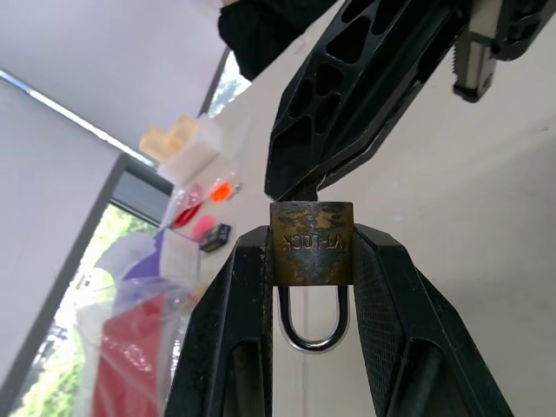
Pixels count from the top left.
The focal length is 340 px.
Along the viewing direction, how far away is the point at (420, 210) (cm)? Depth: 24.2 cm.
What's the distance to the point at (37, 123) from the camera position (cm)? Roughly 87.9 cm.
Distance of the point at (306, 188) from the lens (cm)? Roughly 10.9 cm.
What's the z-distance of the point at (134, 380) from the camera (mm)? The depth is 293 mm.
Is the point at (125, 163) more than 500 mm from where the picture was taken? Yes.
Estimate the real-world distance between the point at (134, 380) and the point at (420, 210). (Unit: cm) Roughly 27.3 cm.
